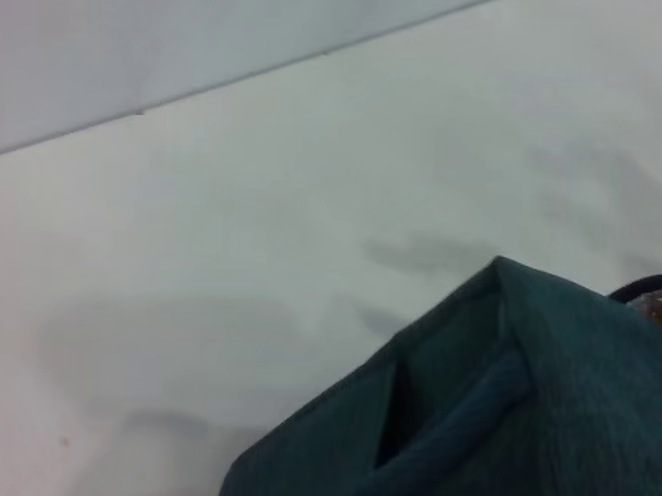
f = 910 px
How much further away from here is the surface at (320,239) than the surface at (218,372)? The gap is 65 mm.
When you look at this photo, can you tell me which of the two, the surface at (199,262) or the surface at (583,197), is positioned farther away from the camera that took it? It's the surface at (583,197).
Is the surface at (99,23) further away from the camera than the surface at (596,160)? Reply YES or NO. NO.
How far from the camera would you say the surface at (507,174) is? About 523 mm from the camera.
